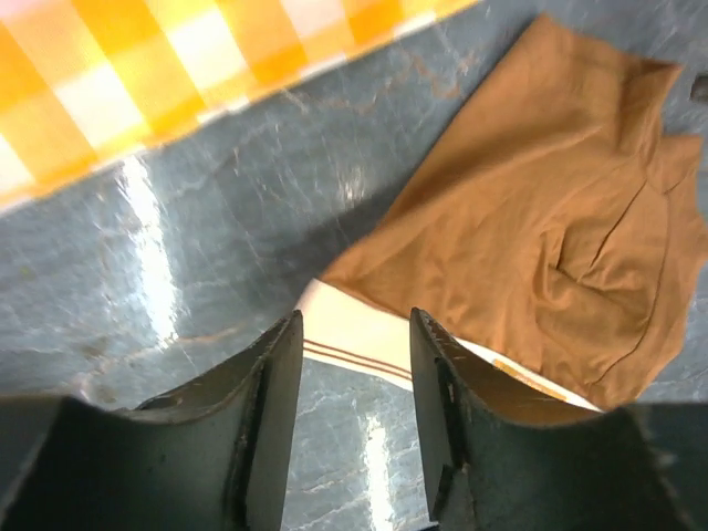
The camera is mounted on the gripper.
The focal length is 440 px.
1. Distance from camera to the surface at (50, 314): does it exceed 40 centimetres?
no
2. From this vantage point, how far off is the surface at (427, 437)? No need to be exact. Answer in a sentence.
The surface at (427, 437) lies at roughly 12 centimetres from the camera.
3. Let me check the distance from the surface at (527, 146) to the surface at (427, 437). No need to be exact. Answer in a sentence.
The distance of the surface at (527, 146) from the surface at (427, 437) is about 18 centimetres.
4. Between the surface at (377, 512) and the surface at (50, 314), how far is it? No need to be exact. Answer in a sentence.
The actual distance between the surface at (50, 314) and the surface at (377, 512) is close to 23 centimetres.
